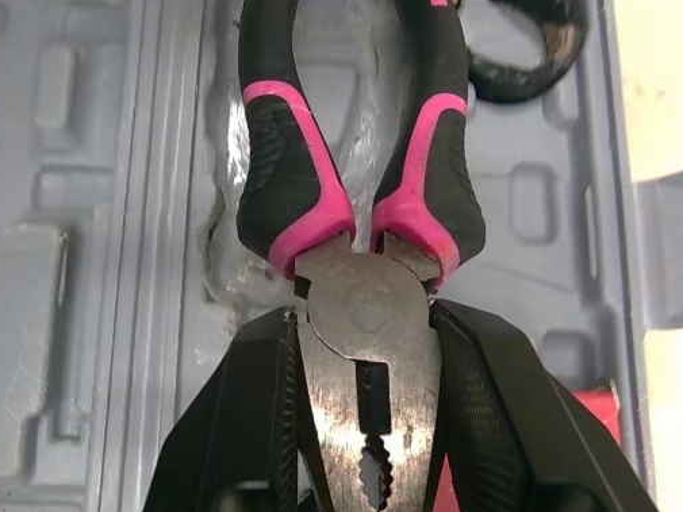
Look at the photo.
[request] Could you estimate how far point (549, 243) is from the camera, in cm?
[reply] Approximately 16.0 cm.
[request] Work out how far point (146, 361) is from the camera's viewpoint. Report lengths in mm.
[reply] Approximately 137 mm.
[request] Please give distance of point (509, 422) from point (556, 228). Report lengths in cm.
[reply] Approximately 11.2 cm.
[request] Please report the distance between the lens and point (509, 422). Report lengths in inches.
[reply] Approximately 2.4 in.
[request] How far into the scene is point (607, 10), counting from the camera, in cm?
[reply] Approximately 16.1 cm.
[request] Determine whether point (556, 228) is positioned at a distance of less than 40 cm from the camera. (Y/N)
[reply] Y.
